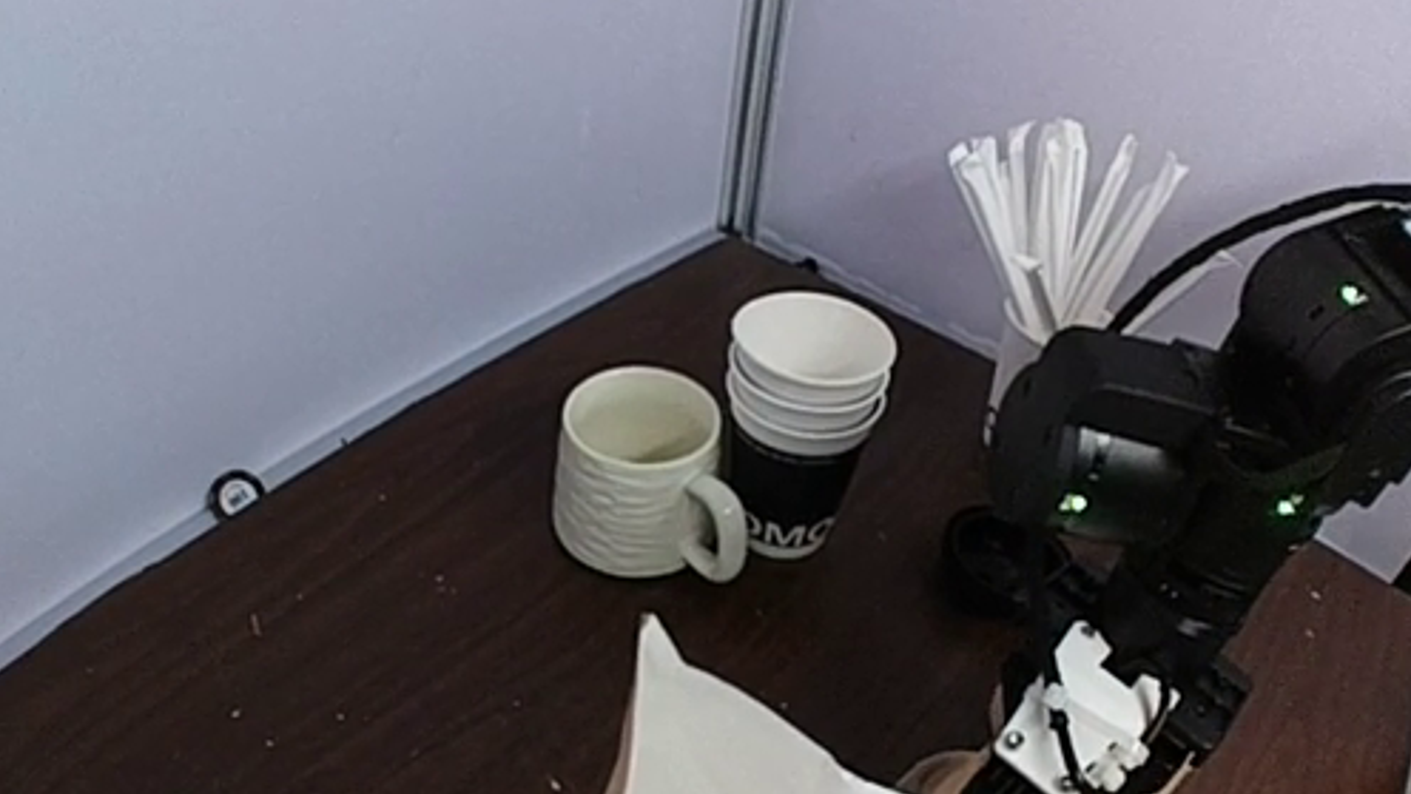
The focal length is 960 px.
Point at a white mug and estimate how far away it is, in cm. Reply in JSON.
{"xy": [638, 488], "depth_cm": 50.9}
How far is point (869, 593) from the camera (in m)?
0.57
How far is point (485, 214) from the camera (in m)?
0.67
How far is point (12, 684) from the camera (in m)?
0.44
